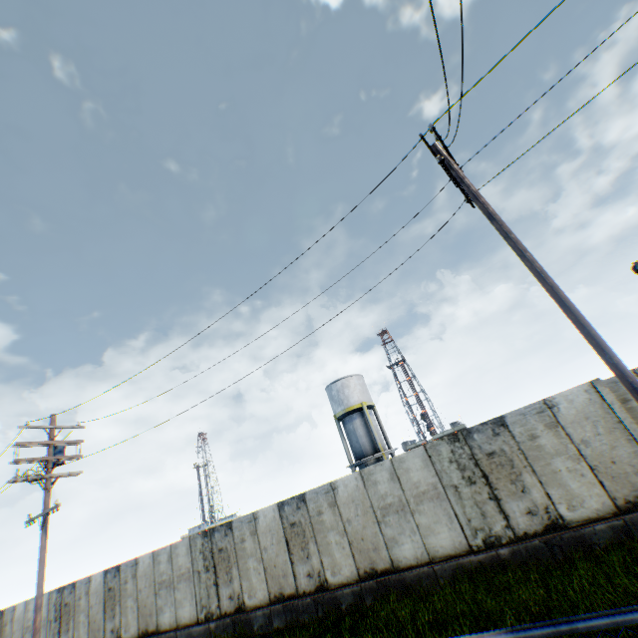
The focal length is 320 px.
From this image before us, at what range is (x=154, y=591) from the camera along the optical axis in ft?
45.5

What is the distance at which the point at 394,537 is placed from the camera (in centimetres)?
992

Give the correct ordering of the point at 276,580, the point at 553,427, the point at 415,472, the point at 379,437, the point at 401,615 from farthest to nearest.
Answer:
the point at 379,437, the point at 276,580, the point at 415,472, the point at 553,427, the point at 401,615

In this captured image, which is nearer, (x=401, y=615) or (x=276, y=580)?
(x=401, y=615)

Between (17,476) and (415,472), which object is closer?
(415,472)

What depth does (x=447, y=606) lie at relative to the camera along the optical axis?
7.64 meters

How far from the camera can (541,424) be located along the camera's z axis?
8930 mm

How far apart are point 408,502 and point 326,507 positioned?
116 inches

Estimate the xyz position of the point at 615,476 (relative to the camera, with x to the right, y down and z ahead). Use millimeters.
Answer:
(7368, 3901, 7926)

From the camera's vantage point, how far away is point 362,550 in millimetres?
10266

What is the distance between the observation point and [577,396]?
28.6 feet

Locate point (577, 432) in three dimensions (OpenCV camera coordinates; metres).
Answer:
(6.90, 3.02, 8.51)

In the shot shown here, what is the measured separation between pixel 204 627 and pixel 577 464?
1420 cm

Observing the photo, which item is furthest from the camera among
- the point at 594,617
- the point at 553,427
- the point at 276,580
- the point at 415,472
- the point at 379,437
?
the point at 379,437

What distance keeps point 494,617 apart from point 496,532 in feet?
10.1

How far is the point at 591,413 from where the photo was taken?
27.8 ft

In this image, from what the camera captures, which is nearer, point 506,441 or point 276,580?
point 506,441

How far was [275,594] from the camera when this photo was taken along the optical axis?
1123 cm

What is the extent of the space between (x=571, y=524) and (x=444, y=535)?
10.5 feet

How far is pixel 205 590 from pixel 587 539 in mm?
13199

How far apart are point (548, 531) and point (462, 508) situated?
2056mm

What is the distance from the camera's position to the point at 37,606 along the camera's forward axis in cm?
1065

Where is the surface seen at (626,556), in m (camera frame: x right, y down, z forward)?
(6.35, 4.91, 6.59)
